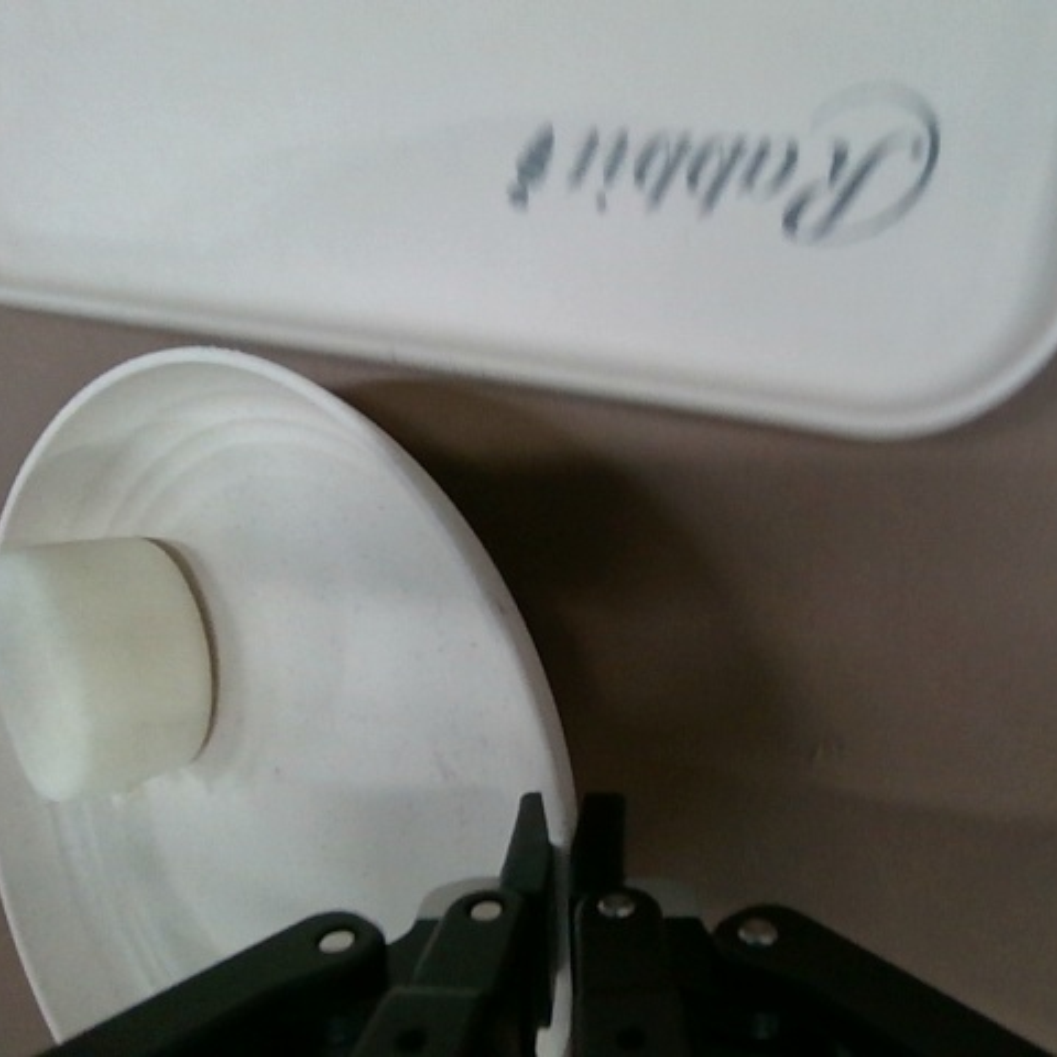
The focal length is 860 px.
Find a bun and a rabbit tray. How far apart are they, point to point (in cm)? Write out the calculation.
Bun: at (102, 668), depth ≈ 19.1 cm
Rabbit tray: at (582, 199), depth ≈ 17.8 cm
Difference in the image plane ≈ 14.9 cm
Depth difference = 19.1 − 17.8 = 1.3 cm
Total distance = √(difference in the image plane² + depth difference²) = √(14.9² + 1.3²) = 15.0 cm
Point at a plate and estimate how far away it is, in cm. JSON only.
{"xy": [340, 729], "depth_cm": 19.9}
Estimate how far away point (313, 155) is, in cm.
20.1
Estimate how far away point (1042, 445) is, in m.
0.158
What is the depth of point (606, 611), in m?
0.191
